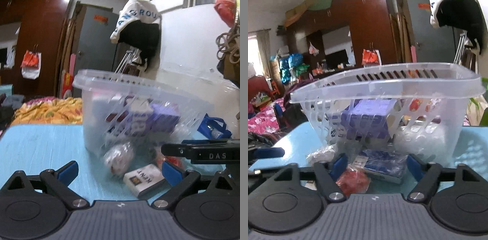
Tell me the distance between the camera and the surface at column 478, row 95.
Answer:
9.5 cm
I want to know how far the red packet at column 352, row 182 is from the basket at column 388, row 86.
Answer:
10.9 cm
From the surface at column 280, row 29, how far is the surface at column 314, row 40?
Answer:
133.7 cm
